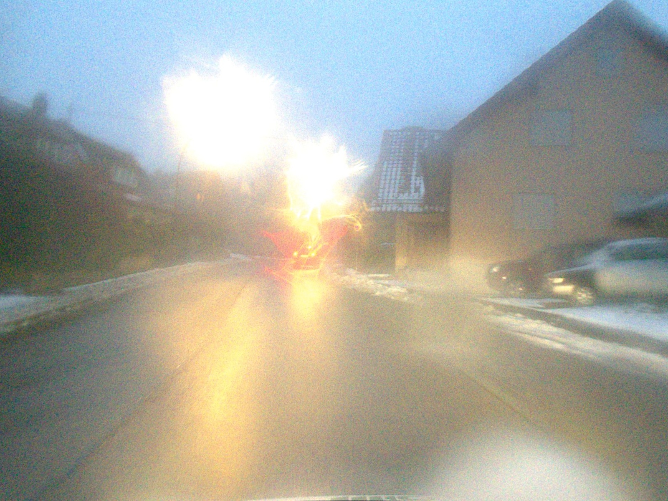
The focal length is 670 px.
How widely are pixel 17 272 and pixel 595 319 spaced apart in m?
14.2

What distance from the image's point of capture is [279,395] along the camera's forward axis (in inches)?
279

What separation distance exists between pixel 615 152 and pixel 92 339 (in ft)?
59.6

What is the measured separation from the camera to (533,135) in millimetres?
22970

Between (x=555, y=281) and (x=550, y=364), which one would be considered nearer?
(x=550, y=364)

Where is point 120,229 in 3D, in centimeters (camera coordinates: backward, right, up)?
(-2625, -825, 77)

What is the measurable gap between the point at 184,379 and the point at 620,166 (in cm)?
1893

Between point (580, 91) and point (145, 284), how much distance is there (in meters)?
16.6

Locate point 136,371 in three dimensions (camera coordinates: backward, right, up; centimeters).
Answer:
(-840, -244, -143)

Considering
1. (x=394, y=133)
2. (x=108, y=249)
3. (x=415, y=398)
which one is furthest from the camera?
(x=394, y=133)

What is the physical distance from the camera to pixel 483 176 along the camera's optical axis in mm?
23131

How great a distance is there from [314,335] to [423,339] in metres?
1.97

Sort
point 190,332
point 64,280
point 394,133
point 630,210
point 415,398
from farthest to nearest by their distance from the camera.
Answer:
point 394,133
point 630,210
point 64,280
point 190,332
point 415,398

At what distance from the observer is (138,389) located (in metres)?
7.33

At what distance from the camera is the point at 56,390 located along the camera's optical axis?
7308 millimetres

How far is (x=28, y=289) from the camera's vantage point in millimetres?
17698

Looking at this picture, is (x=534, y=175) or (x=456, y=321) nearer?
(x=456, y=321)

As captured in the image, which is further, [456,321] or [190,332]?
[456,321]

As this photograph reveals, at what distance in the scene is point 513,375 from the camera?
8.32 meters

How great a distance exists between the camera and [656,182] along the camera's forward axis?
874 inches

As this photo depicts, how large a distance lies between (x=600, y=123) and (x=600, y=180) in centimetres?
181

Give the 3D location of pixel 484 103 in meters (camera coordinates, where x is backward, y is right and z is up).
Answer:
(-22.28, 4.99, 4.66)

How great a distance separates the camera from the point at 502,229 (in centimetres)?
2291
